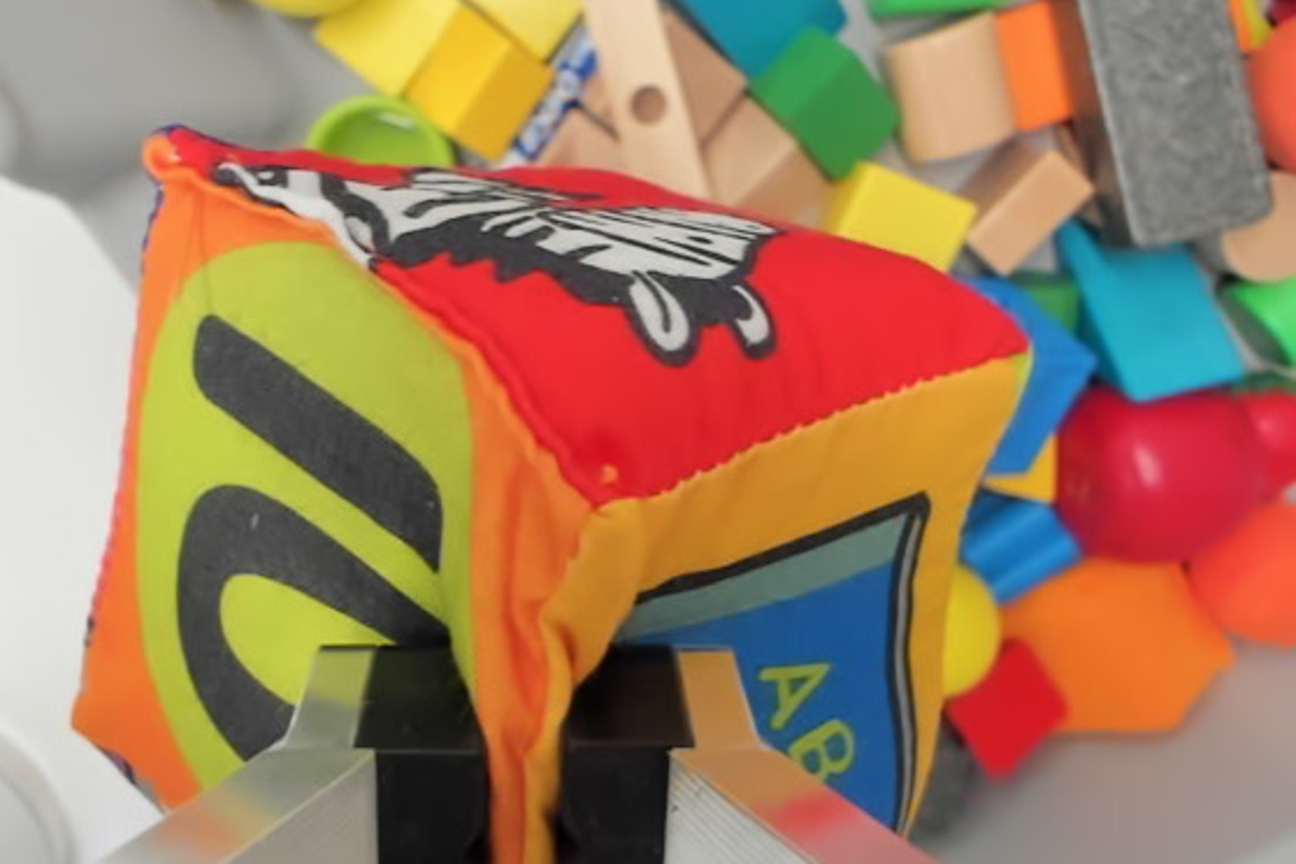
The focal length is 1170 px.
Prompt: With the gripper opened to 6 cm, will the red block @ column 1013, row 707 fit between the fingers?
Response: yes

